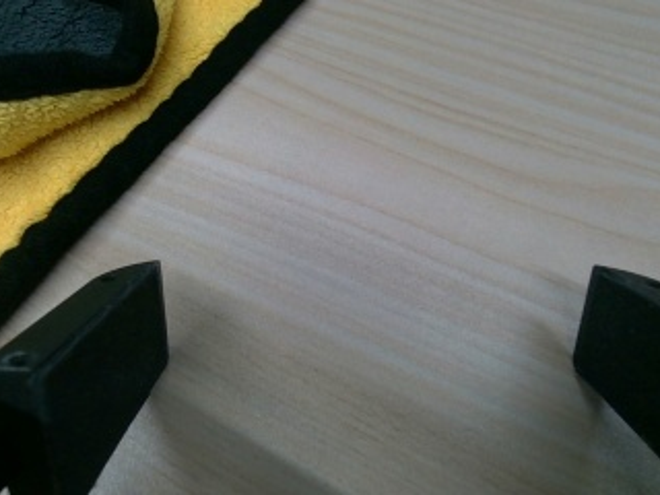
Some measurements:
**Distance between the spot at pixel x=646, y=97 and the spot at pixel x=260, y=314 please
Answer in meters. No need to be exact.**
0.13 m

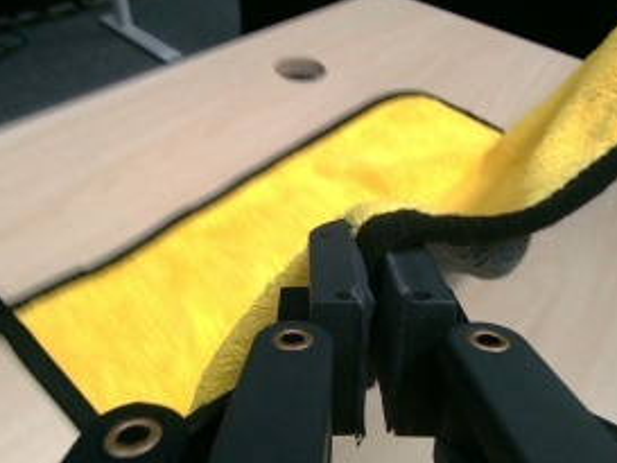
**Distance between the spot at pixel x=107, y=247 and the spot at pixel x=125, y=66 please
Answer in meters. No need to be exact.**
1.75 m

